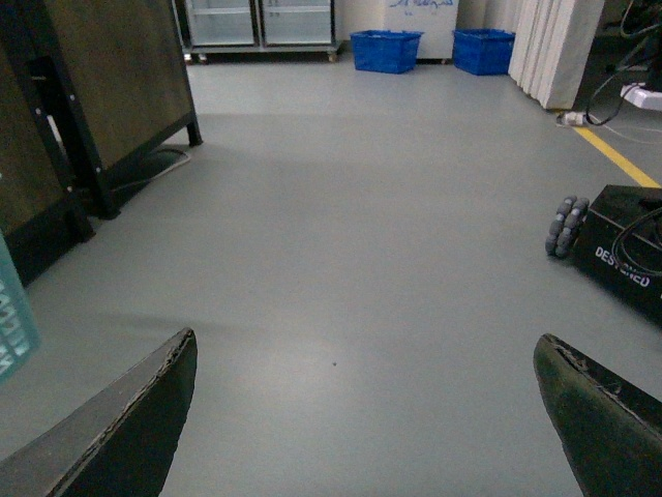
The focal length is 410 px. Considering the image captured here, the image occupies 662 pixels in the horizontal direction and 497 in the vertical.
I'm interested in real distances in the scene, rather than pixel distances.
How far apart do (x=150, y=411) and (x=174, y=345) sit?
0.050 feet

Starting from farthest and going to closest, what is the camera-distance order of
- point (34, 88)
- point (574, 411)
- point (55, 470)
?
point (34, 88) > point (574, 411) > point (55, 470)

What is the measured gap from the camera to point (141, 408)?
0.240 ft

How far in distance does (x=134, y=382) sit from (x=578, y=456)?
0.090 meters

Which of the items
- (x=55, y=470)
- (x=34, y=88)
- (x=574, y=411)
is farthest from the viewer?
(x=34, y=88)

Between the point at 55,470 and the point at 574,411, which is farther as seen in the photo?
the point at 574,411

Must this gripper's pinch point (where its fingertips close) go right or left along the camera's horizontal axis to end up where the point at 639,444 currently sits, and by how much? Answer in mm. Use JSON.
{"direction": "right", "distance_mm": 44}

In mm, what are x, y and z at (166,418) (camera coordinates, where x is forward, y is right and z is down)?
(82, -33, 33)

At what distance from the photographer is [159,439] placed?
0.265ft

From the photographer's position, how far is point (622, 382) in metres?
0.077

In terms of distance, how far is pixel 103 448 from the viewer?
2.53 inches

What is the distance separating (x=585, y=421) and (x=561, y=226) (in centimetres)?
105.0

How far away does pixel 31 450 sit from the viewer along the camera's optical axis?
6.1 centimetres

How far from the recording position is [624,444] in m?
0.072

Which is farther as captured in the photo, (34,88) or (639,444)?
(34,88)

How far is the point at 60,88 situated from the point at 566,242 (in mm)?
1322

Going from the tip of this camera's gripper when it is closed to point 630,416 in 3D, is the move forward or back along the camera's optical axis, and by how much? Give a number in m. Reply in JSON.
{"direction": "back", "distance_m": 0.030}

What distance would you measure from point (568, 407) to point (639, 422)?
17 millimetres

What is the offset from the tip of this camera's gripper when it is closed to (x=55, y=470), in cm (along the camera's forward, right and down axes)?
(-4.2, -4.8, 0.9)

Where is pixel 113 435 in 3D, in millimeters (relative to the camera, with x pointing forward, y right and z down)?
(66, -35, 30)

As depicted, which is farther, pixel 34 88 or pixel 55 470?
pixel 34 88

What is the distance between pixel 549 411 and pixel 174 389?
0.272 ft

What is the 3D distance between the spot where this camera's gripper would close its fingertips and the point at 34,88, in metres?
1.209

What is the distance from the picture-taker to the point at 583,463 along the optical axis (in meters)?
0.083

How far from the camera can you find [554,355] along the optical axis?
9.1 centimetres

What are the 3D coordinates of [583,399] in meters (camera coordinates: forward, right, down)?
(0.081, 0.050, 0.029)

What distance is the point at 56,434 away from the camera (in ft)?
0.209
